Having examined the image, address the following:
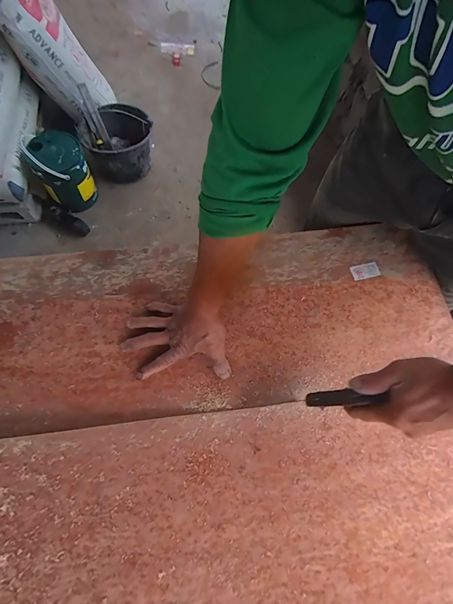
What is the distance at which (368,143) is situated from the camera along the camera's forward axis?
48.7cm

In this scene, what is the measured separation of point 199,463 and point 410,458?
30.7 centimetres

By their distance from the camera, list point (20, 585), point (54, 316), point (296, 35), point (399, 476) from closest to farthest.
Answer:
1. point (296, 35)
2. point (20, 585)
3. point (399, 476)
4. point (54, 316)

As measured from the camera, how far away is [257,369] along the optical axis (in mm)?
500

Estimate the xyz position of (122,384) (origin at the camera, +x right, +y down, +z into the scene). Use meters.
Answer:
(-0.160, 0.126, 0.484)

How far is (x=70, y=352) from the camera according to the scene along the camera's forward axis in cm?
50.0

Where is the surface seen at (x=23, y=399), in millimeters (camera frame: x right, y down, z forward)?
(-302, 144, 469)

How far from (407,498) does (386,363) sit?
0.617ft

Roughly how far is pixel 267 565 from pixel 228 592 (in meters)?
0.056

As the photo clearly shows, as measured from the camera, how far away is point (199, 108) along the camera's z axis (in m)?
1.500

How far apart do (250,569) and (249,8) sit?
0.574 meters

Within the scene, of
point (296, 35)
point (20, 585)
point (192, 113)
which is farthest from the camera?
point (192, 113)

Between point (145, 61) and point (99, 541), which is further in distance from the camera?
point (145, 61)

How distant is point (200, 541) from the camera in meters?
0.405

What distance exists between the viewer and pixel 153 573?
38.6cm

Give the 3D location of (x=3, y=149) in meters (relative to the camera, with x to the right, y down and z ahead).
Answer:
(-0.671, -0.458, 0.948)

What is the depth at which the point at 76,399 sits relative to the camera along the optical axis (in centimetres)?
47.1

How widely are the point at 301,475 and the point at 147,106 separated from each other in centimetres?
161.0

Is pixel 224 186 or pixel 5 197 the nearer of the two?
pixel 224 186

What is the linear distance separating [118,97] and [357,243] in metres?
1.457

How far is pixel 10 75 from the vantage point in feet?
3.204

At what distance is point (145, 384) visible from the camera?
485mm

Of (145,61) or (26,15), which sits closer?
(26,15)
